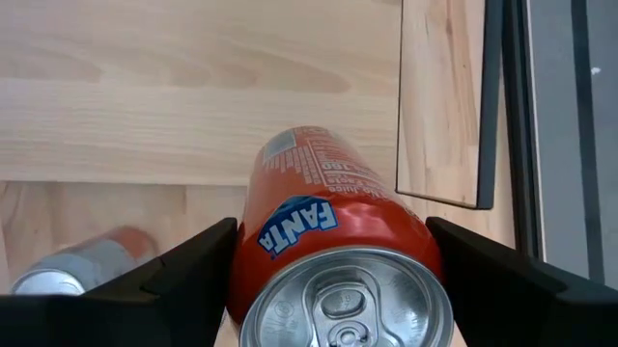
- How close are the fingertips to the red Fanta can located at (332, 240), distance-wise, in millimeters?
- It's 38 millimeters.
